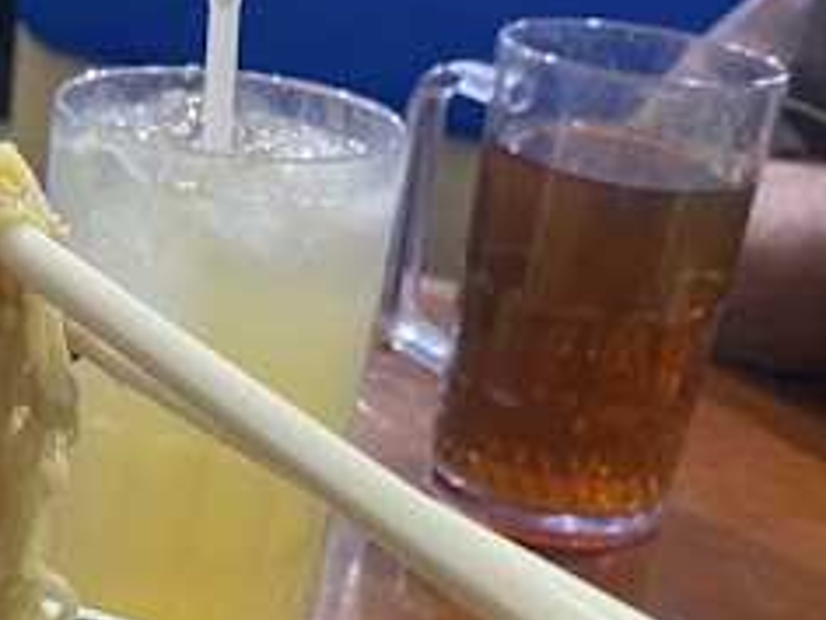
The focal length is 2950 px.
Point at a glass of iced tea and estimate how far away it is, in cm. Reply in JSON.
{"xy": [582, 264], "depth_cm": 72.2}
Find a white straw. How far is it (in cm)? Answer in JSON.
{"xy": [218, 19], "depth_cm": 63.1}
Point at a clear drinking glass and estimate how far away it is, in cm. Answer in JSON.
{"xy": [253, 306], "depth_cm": 64.8}
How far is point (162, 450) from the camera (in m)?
0.667
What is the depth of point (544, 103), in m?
0.732
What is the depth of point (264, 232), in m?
0.640
